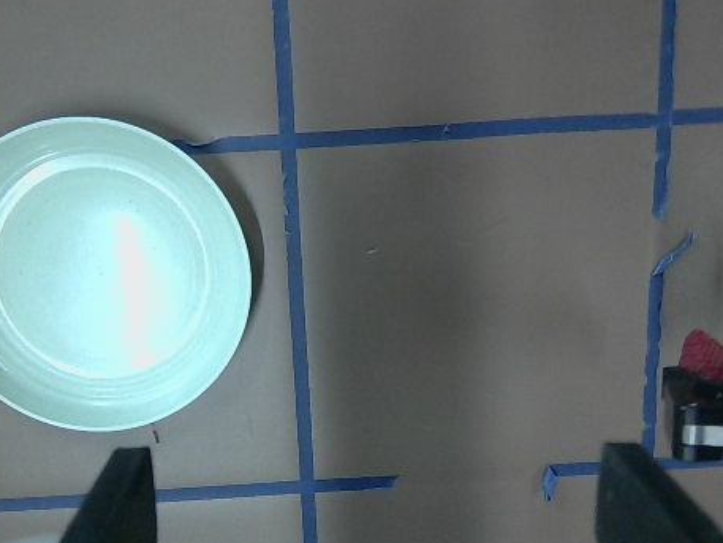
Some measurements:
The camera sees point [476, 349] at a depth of 19.7 inches.
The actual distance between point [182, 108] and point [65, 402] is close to 8.1 inches.
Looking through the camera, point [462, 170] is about 18.8 inches away.
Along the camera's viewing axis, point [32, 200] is 17.9 inches out.
